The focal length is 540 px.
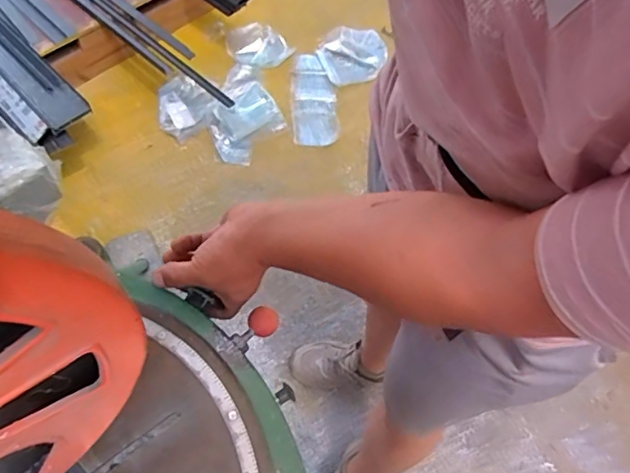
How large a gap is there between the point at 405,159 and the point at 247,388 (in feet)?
0.793

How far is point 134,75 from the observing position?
1.614 metres

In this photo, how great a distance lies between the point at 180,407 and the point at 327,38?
1533mm

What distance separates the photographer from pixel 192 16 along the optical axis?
1.729m

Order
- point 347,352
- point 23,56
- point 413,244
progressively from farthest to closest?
point 23,56 > point 347,352 > point 413,244

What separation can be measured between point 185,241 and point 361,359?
2.273 ft

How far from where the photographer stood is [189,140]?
1526mm

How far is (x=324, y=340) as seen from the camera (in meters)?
1.295

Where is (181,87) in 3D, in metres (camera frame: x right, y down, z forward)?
(-0.396, -0.443, 1.577)

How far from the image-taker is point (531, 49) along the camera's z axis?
277 mm

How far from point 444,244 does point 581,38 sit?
15.6 centimetres

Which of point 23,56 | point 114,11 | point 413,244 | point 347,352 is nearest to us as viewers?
point 413,244

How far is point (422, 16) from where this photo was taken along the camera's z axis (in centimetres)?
34.9

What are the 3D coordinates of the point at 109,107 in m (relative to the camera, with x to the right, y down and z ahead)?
(-0.605, -0.378, 1.551)

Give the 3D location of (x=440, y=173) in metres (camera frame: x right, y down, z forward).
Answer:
(0.099, -0.050, 0.431)

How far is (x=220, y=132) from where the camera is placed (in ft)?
5.028

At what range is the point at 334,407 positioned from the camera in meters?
1.237

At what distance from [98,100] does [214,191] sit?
474mm

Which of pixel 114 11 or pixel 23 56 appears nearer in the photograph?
pixel 23 56

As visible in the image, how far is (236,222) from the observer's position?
479 millimetres

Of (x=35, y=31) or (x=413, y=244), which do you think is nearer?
(x=413, y=244)

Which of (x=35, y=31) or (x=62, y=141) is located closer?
(x=62, y=141)

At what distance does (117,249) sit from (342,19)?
1093 millimetres
